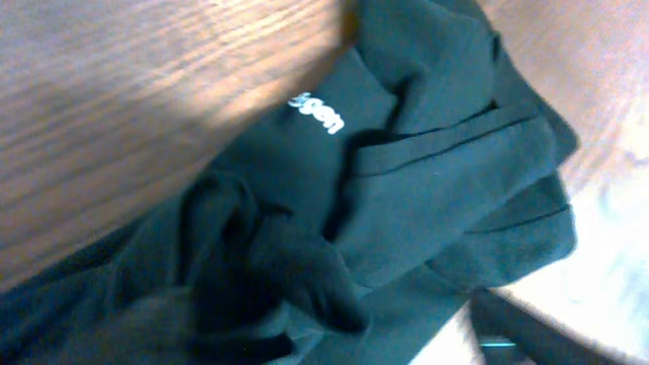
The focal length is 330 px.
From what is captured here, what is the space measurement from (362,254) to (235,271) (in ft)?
0.214

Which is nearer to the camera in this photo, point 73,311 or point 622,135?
point 73,311

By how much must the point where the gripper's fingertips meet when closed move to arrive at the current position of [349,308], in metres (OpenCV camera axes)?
(0.010, 0.019, 0.043)

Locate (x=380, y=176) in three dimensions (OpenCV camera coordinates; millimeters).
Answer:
(28, -3, 174)

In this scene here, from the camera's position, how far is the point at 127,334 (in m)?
0.071

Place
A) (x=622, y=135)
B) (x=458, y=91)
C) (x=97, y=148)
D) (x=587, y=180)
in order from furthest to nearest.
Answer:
(x=622, y=135)
(x=587, y=180)
(x=458, y=91)
(x=97, y=148)

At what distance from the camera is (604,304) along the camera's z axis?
0.272m

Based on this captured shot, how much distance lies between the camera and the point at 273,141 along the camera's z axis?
16.9 cm

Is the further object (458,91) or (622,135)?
(622,135)

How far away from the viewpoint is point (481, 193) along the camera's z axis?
0.694 ft

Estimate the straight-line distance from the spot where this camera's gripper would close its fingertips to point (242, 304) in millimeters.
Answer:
67

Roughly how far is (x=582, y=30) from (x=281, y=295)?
0.413 meters

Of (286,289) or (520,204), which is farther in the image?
(520,204)

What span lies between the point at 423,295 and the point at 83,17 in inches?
10.05

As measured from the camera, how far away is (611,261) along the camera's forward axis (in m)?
0.287

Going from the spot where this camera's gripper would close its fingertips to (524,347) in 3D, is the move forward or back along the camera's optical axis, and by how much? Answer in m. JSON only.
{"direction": "back", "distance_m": 0.025}

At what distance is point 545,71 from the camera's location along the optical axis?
0.309 meters

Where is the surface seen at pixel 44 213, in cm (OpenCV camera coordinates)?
(-13.4, 1.5, 15.4)

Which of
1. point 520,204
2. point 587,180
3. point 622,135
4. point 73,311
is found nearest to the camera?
point 73,311

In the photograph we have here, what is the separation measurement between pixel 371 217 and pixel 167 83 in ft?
0.449

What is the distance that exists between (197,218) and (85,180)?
0.066m

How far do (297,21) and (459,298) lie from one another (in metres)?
0.217

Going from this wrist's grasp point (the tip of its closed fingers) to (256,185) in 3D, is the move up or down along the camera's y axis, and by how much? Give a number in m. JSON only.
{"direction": "up", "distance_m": 0.033}

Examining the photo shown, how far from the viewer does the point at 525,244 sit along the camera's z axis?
221mm

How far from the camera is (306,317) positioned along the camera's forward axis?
5.85 inches

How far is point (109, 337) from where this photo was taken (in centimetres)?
6.5

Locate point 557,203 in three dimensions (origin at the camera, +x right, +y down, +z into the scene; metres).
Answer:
(0.165, 0.015, 0.234)
